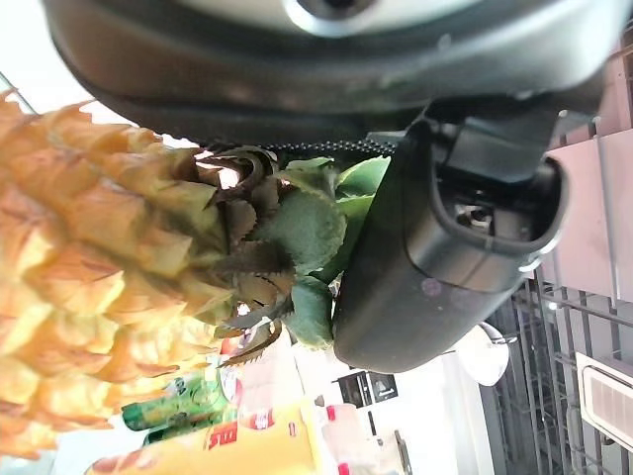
Estimate the distance that separates the surface at [375, 43] and the surface at [384, 352].
Options: 105mm | 156mm | 233mm | 70mm

70mm

Tell me the distance from the viewpoint to the surface at [150, 343].
Options: 78mm | 122mm

78mm

How far from the camera would you say the surface at [26, 211] is?
Options: 62mm | 225mm | 147mm | 95mm

62mm

Could you estimate how far the surface at [148, 177] is from the camera?
Options: 312mm | 152mm | 74mm | 36mm

74mm

